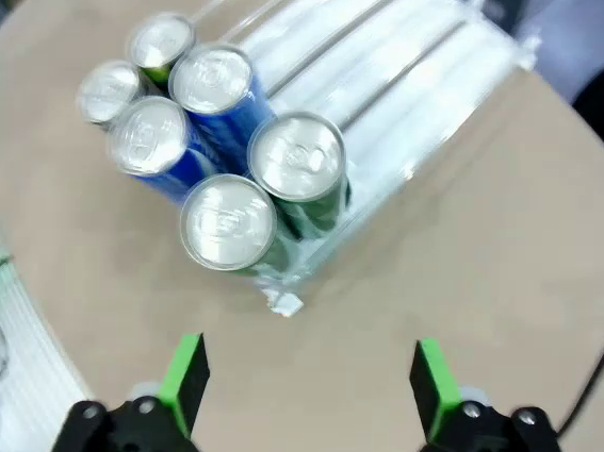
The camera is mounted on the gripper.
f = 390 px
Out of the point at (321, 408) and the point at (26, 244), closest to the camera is the point at (321, 408).
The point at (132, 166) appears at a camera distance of twenty-two centimetres.
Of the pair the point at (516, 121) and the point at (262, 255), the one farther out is the point at (516, 121).
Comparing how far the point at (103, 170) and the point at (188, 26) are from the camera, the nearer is the point at (188, 26).
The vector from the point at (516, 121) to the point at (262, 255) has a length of thirty centimetres.
